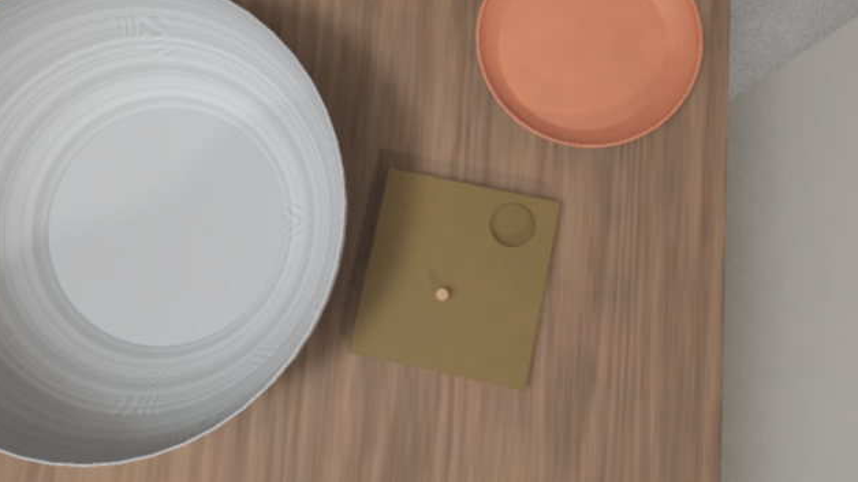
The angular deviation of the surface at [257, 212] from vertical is 90 degrees.
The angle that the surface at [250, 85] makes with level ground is 48 degrees.
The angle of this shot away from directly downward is 5 degrees.
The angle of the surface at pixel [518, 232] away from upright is 90 degrees.
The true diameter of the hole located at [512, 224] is 1 inch.
